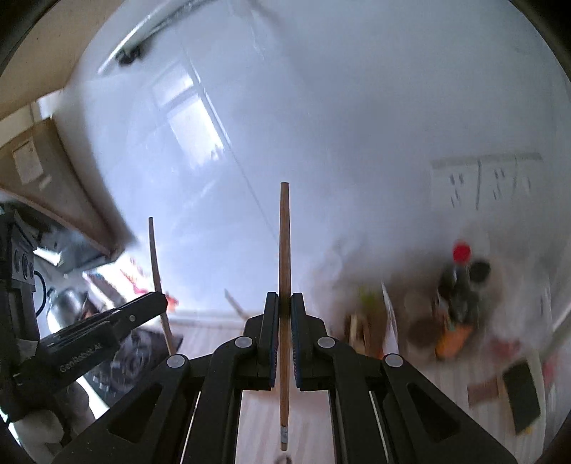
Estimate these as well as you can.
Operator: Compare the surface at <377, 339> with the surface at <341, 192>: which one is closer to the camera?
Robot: The surface at <341, 192>.
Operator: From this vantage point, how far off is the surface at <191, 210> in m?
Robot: Approximately 0.318 m.
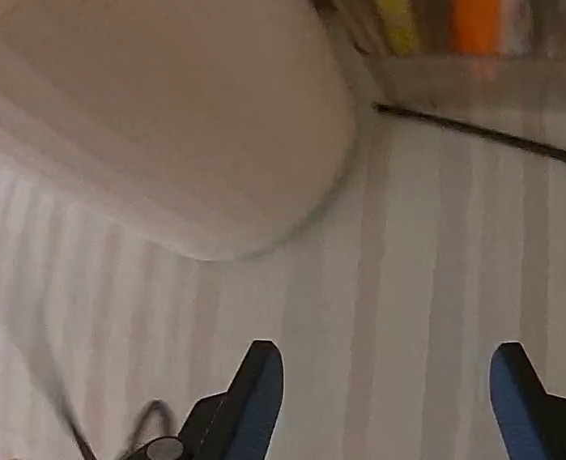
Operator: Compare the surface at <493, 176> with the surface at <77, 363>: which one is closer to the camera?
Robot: The surface at <493, 176>.
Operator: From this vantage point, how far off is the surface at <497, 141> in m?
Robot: Approximately 0.224 m.
